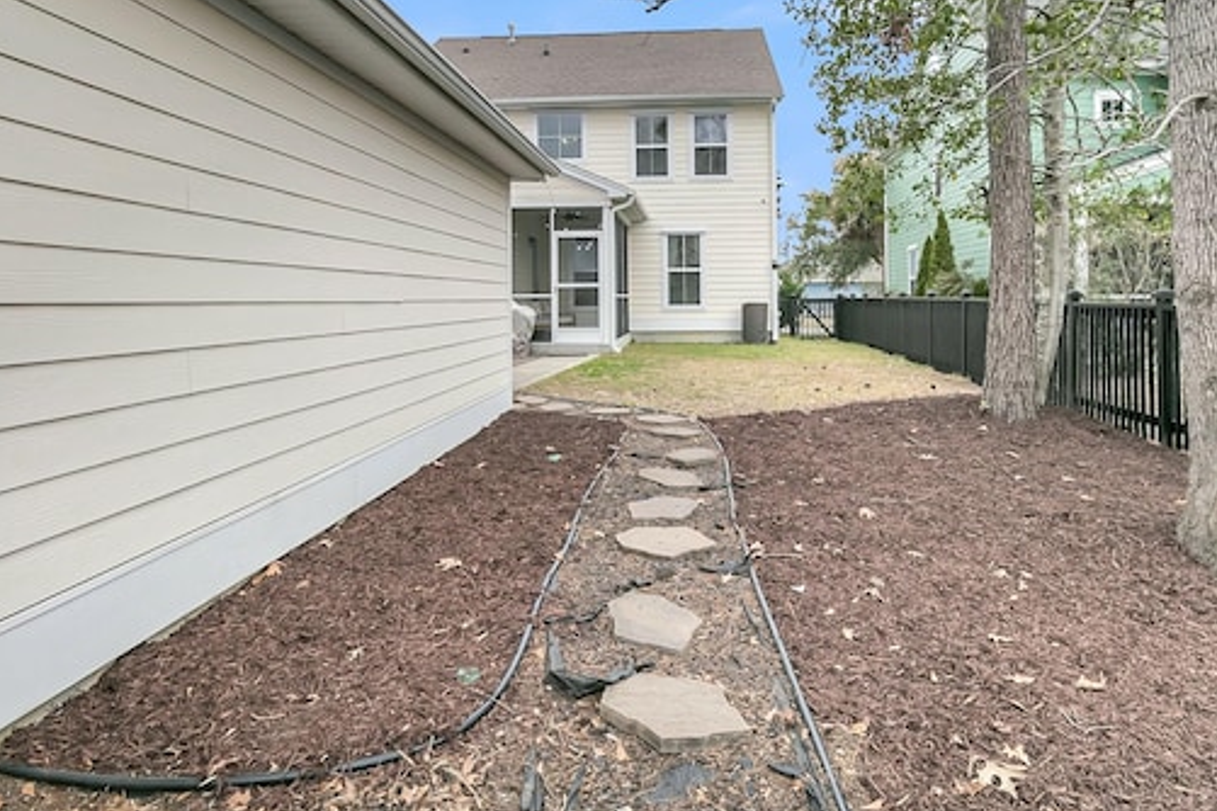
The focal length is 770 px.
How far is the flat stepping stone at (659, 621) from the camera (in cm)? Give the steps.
Endpoints: (607, 604), (701, 624)
True size ≈ 35.5 cm
Apparent size = sqrt((701 - 607)^2 + (624 - 604)^2) = 96 px
Depth = focal length * true size / apparent size = 770 * 35.5 / 96 = 284.7 cm
